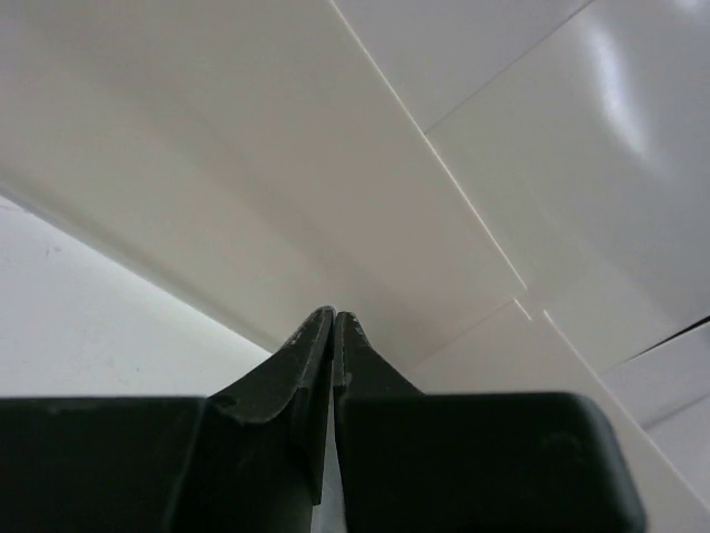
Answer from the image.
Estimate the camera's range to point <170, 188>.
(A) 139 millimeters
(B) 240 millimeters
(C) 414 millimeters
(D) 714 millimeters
(D) 714 millimeters

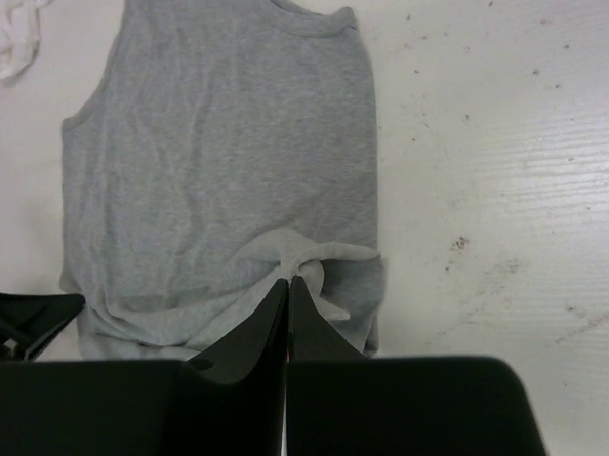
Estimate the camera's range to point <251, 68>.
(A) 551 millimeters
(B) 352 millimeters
(B) 352 millimeters

